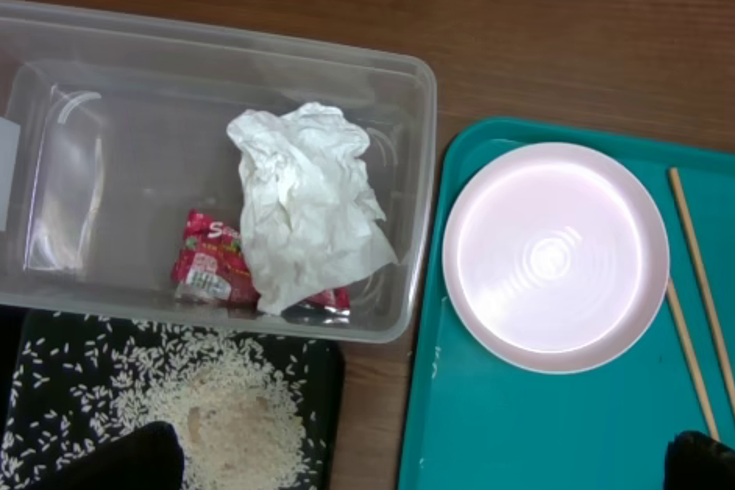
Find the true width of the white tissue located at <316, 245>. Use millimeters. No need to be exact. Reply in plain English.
97 millimetres wide.

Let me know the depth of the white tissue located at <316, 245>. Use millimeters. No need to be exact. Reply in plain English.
Roughly 375 millimetres from the viewpoint.

